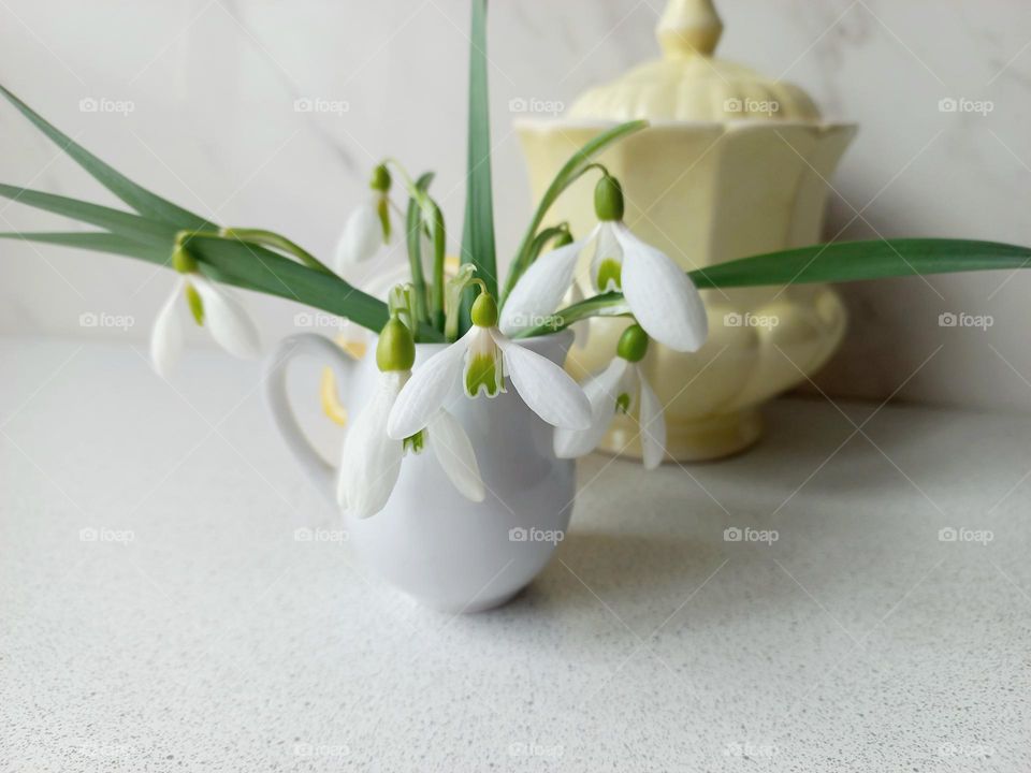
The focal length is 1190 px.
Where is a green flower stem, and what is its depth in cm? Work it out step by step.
Position in the image: (558, 189)
Edges: (501, 305), (636, 120)
Size in pixels = sqrt((636 - 501)^2 + (305 - 120)^2) = 229 px
Real size: about 4.2 cm
Distance = focal length * real size / size in pixels = 1190 * 4.2 / 229 = 21.8 cm
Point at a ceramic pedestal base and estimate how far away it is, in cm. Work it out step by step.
Position in the image: (692, 436)
Edges: (599, 447), (760, 432)
Size in pixels = sqrt((760 - 599)^2 + (447 - 432)^2) = 162 px
Real size: about 4.2 cm
Distance = focal length * real size / size in pixels = 1190 * 4.2 / 162 = 30.9 cm
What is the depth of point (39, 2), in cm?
37.9
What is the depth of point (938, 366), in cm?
35.1
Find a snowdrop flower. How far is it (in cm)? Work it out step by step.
Position in the image: (613, 272)
Edges: (532, 265), (699, 295)
Size in pixels = sqrt((699 - 532)^2 + (295 - 265)^2) = 170 px
Real size: about 2.8 cm
Distance = focal length * real size / size in pixels = 1190 * 2.8 / 170 = 19.6 cm
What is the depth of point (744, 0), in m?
0.342
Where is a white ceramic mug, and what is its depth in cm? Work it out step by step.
Position in the image: (429, 502)
Edges: (270, 359), (547, 558)
Size in pixels = sqrt((547 - 270)^2 + (558 - 359)^2) = 341 px
Real size: about 6.0 cm
Distance = focal length * real size / size in pixels = 1190 * 6.0 / 341 = 20.9 cm
